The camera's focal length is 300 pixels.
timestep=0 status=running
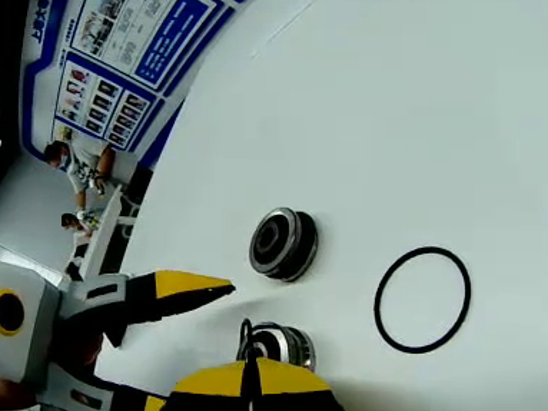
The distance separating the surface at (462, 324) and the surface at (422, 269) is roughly 1.2 inches.
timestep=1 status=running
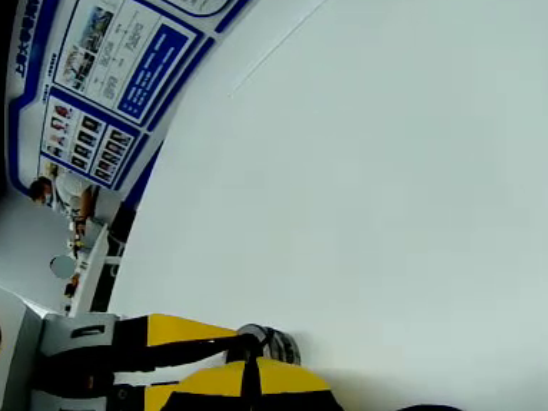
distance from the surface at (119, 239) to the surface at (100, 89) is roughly 56.5 inches
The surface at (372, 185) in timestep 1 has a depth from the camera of 5.8 inches.
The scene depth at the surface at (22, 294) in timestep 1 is 118.2 inches.
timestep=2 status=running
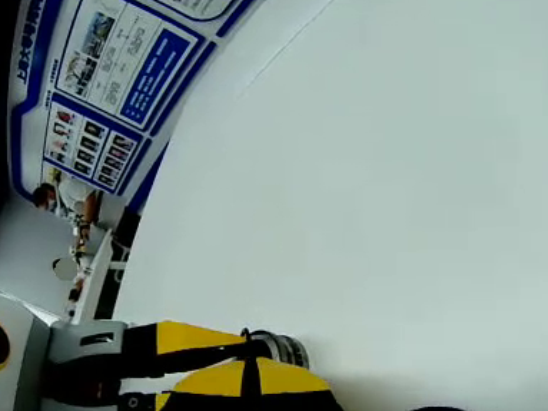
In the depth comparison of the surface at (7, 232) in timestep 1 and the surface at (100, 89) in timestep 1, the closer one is the surface at (100, 89) in timestep 1.
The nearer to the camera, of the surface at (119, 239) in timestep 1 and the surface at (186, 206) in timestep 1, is the surface at (186, 206) in timestep 1.
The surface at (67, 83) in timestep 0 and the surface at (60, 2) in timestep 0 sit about 40.6 inches from each other.
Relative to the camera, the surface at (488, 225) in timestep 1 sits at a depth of 3.6 inches.
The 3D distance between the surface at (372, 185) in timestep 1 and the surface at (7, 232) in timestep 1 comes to 195.2 inches.
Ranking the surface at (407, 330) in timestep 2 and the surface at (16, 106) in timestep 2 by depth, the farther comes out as the surface at (16, 106) in timestep 2.
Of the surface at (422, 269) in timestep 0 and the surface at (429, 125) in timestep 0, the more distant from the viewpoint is the surface at (429, 125) in timestep 0.
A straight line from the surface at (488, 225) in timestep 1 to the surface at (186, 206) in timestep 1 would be 13.8 inches long.
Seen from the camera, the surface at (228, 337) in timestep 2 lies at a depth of 5.5 inches.
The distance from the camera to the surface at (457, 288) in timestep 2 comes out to 3.7 inches.
